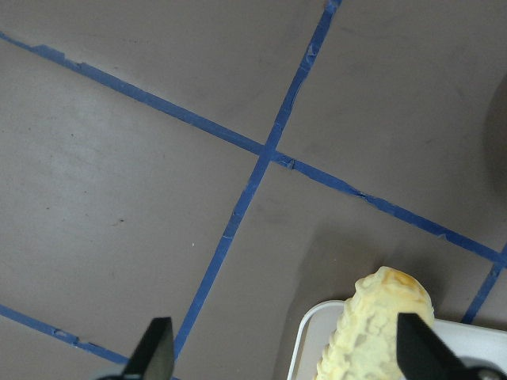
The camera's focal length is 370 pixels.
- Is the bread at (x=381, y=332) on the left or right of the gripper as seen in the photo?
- right
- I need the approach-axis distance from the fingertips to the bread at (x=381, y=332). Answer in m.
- 0.122 m
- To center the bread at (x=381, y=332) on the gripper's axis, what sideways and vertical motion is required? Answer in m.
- 0.087 m right, 0.068 m down
